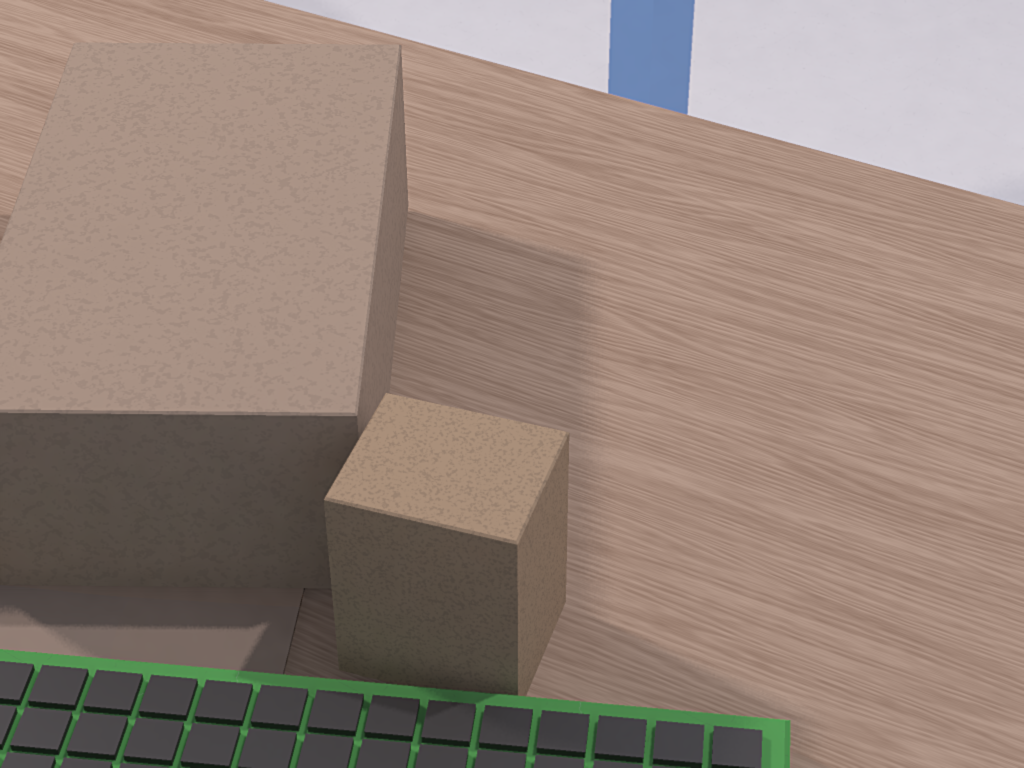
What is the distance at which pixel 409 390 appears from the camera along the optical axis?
81.0 cm

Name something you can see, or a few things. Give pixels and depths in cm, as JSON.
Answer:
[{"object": "box", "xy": [448, 548], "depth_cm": 63.5}]

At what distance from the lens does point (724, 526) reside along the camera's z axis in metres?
0.748

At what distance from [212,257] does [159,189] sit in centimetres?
5.1

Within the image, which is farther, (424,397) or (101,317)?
(424,397)

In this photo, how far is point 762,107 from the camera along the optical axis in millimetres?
2509

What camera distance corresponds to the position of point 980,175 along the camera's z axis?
239.1cm

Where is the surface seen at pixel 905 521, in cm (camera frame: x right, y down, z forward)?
(15.0, 5.2, 75.0)

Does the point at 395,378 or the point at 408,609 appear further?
the point at 395,378

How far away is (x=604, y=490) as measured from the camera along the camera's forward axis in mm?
764

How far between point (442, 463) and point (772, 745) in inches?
5.61

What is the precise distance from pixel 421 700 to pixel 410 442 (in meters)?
0.087

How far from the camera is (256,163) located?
2.562 ft

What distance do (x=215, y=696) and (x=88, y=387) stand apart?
114 mm

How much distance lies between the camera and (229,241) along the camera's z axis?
0.741 metres

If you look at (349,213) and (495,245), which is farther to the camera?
(495,245)

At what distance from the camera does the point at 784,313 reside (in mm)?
848

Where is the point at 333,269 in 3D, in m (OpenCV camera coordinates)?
(-0.066, -0.042, 0.727)
